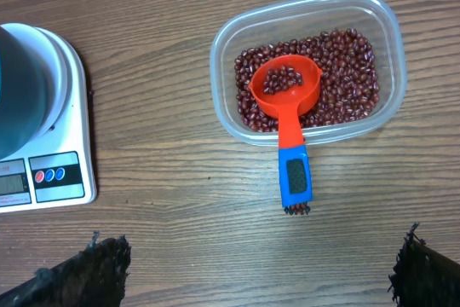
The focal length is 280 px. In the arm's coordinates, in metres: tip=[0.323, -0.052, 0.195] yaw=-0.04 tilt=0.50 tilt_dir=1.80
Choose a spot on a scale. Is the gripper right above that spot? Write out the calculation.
Scale: at (47, 161)
Spot straight below the gripper: (287, 208)
Offset right in the picture ≈ -0.290 m
Offset up in the picture ≈ 0.034 m
Picture right, in the arm's axes = (cos(yaw), sin(yaw)) = (cos(-0.04), sin(-0.04)) = (0.999, -0.040)
Picture up, in the arm's axes = (-sin(yaw), cos(yaw)) = (0.040, 0.999)
Move = offset right × picture right + offset up × picture up = -0.290 × (0.999, -0.040) + 0.034 × (0.040, 0.999) = (-0.288, 0.046) m
Target = tip + move = (0.323, -0.052) + (-0.288, 0.046) = (0.035, -0.006) m
Length of the move = √((-0.288)² + 0.046²) = 0.292 m
Lined up (within 0.02 m)? 0.292 ≥ 0.02, so no
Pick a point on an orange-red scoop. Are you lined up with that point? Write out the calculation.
Orange-red scoop: at (288, 89)
Spot straight below the gripper: (287, 208)
Offset right in the picture ≈ -0.004 m
Offset up in the picture ≈ 0.106 m
Picture right, in the arm's axes = (cos(yaw), sin(yaw)) = (cos(-0.04), sin(-0.04)) = (0.999, -0.040)
Picture up, in the arm's axes = (-sin(yaw), cos(yaw)) = (0.040, 0.999)
Move = offset right × picture right + offset up × picture up = -0.004 × (0.999, -0.040) + 0.106 × (0.040, 0.999) = (0.000, 0.106) m
Target = tip + move = (0.323, -0.052) + (0.000, 0.106) = (0.323, 0.054) m
Length of the move = √(0.000² + 0.106²) = 0.106 m
Lined up (within 0.02 m)? 0.106 ≥ 0.02, so no
